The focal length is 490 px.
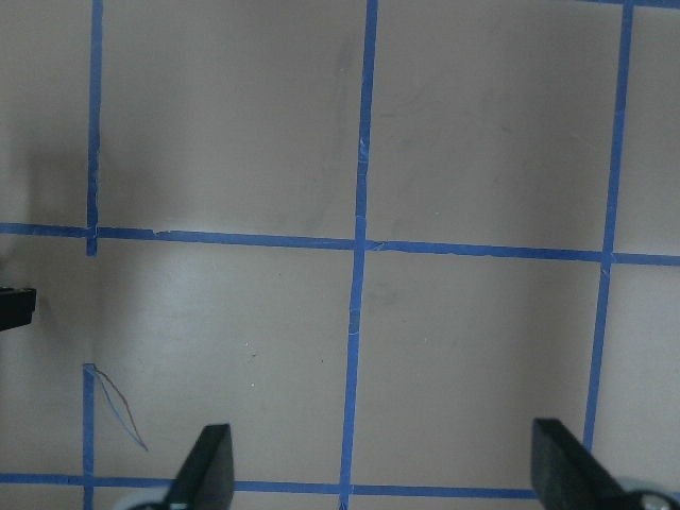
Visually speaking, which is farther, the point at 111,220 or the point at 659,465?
the point at 659,465

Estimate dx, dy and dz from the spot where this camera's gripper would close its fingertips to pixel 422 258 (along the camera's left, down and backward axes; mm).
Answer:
(-61, -53, -303)

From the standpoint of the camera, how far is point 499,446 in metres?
0.482

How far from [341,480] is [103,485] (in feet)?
0.748

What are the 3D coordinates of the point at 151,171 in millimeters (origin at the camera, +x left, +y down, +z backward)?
(177, -73, -444)

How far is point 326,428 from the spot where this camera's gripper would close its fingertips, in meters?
0.334

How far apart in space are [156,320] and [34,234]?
0.133 m

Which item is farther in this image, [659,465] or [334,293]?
[659,465]

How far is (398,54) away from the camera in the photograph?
1.460 feet

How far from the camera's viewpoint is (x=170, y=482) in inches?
18.54

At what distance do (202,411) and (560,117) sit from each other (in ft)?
1.429

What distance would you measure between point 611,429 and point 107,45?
598mm

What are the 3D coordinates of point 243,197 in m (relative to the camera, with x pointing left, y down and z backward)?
(0.094, -0.050, -0.450)

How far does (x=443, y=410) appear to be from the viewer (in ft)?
1.563

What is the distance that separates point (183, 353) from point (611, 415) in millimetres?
421

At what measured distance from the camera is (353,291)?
462mm

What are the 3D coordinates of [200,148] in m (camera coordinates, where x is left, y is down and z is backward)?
(0.132, -0.094, -0.444)

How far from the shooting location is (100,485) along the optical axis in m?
0.467

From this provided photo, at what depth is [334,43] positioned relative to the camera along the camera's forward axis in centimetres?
44.1

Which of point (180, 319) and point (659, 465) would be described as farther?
point (659, 465)

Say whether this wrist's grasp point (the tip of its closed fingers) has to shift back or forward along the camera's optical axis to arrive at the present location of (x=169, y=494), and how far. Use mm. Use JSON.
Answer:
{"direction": "back", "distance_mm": 48}

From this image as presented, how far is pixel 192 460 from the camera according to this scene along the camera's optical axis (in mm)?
122

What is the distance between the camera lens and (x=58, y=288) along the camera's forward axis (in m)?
0.449

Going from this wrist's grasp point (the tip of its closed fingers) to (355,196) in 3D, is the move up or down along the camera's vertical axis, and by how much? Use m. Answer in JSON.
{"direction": "up", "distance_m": 0.112}

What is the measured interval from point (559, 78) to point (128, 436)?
0.525 meters
